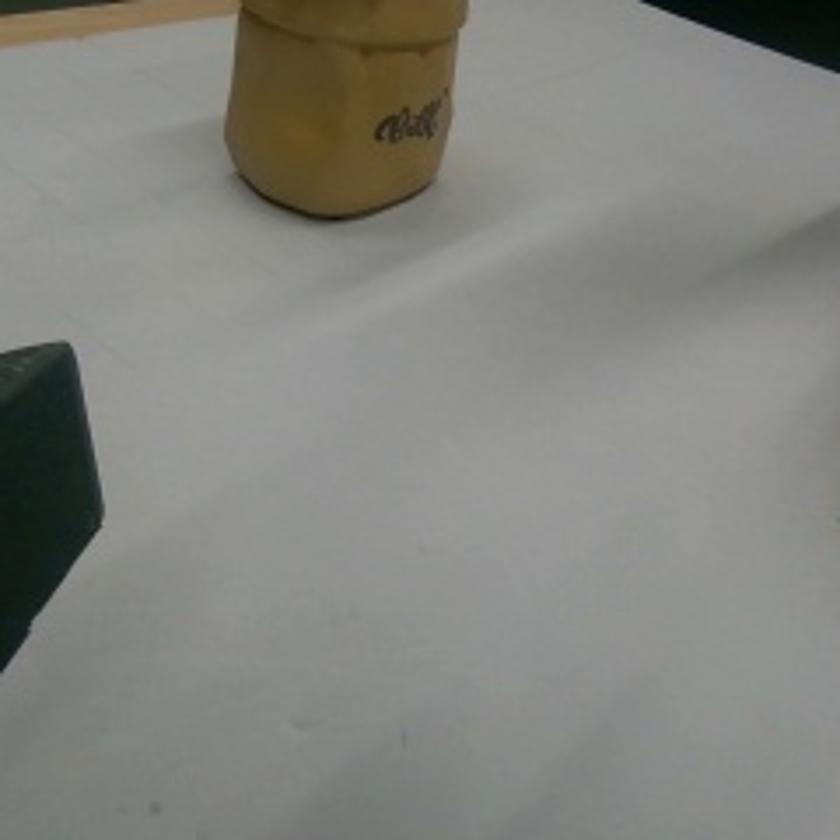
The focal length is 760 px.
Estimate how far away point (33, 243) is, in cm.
23.6
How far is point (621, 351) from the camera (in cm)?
23.8
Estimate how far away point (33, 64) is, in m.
0.333
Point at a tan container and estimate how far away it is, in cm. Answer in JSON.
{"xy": [341, 96], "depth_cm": 24.3}
